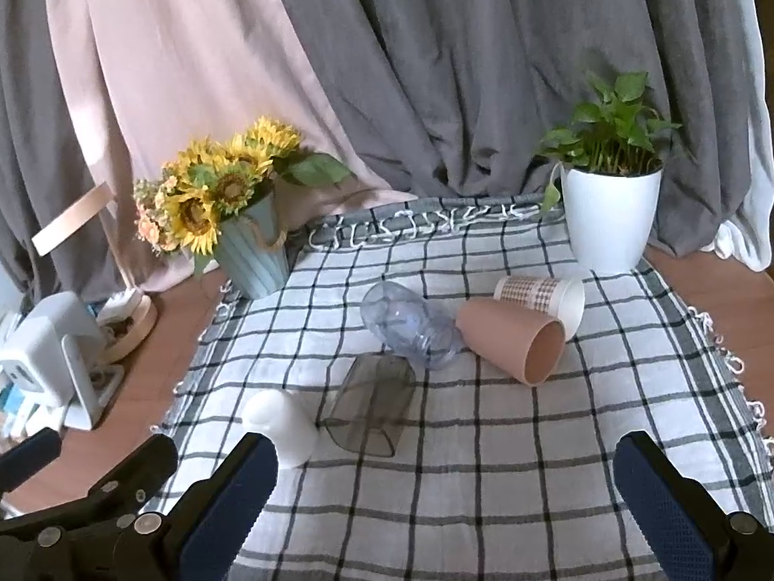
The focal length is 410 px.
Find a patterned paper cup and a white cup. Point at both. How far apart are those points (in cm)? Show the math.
Patterned paper cup: pixel (555, 296), depth ≈ 43.7 cm
White cup: pixel (273, 414), depth ≈ 36.7 cm
Gap in the image plane ≈ 31.0 cm
Depth gap = 43.7 - 36.7 = 7.0 cm
Straight-line distance = sqrt(gap in the image plane^2 + depth gap^2) = sqrt(31.0^2 + 7.0^2) = 31.8 cm
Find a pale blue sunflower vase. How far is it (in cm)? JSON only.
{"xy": [251, 248], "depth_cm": 58.1}
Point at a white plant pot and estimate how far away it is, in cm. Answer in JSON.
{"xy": [610, 212], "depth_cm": 48.2}
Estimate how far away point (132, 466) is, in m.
0.115
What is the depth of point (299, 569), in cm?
30.1
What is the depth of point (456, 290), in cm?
57.7
